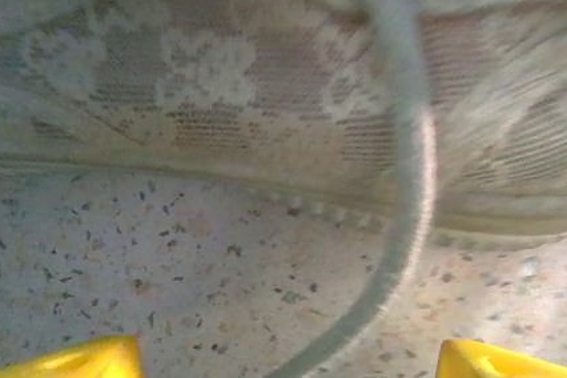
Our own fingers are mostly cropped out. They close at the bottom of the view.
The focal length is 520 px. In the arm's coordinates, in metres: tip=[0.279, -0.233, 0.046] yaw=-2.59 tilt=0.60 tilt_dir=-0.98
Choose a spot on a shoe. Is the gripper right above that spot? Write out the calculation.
Shoe: pixel (172, 35)
Spot straight below the gripper: (292, 334)
Error right in the picture ≈ -0.017 m
Error up in the picture ≈ 0.054 m
Picture right, in the arm's axes = (cos(yaw), sin(yaw)) = (cos(-2.59), sin(-2.59)) = (-0.852, -0.524)
Picture up, in the arm's axes = (-sin(yaw), cos(yaw)) = (0.524, -0.852)
Move = error right × picture right + error up × picture up = -0.017 × (-0.852, -0.524) + 0.054 × (0.524, -0.852) = (0.043, -0.037) m
Target = tip + move = (0.279, -0.233) + (0.043, -0.037) = (0.322, -0.270) m
Distance to move = √(0.043² + (-0.037)²) = 0.057 m
Lined up (within 0.02 m)? 0.057 ≥ 0.02, so no
